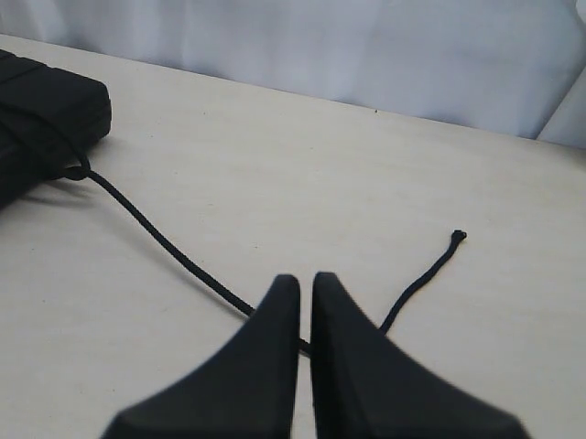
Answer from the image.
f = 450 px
what is distance between pixel [45, 321] and pixel [244, 176]
Use inches. Roughly is fine. Format: JSON Answer: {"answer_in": 10}
i need the depth for pixel [527, 358]
Use inches. Roughly is fine. Format: JSON Answer: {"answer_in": 14}
Which is closer: pixel [45, 321], pixel [439, 101]? Format: JSON Answer: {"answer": "pixel [45, 321]"}
For this image, determine the depth of pixel [244, 176]. Use inches. Roughly is fine. Format: JSON Answer: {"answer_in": 19}
